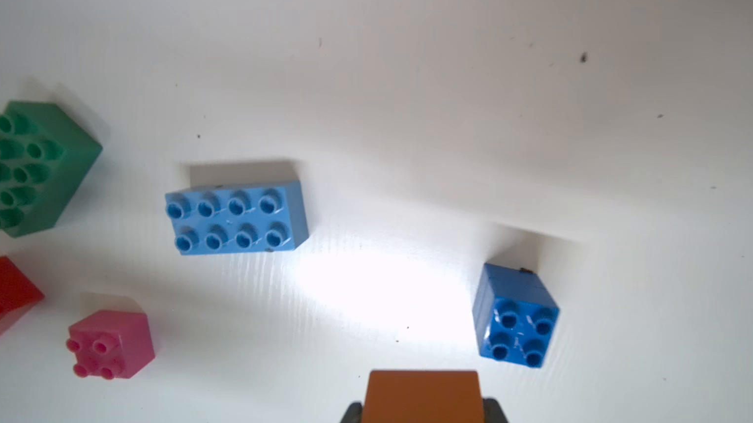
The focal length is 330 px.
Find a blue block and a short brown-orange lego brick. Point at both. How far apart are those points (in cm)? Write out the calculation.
Blue block: at (513, 306), depth ≈ 15.3 cm
Short brown-orange lego brick: at (421, 418), depth ≈ 7.8 cm
Difference across the image ≈ 4.5 cm
Depth difference = 15.3 - 7.8 = 7.5 cm
Straight-line distance = √(difference across the image² + depth difference²) = √(4.5² + 7.5²) = 8.7 cm
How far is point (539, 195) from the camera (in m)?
0.180
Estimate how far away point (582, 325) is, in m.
0.198
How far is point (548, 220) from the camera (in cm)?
18.3
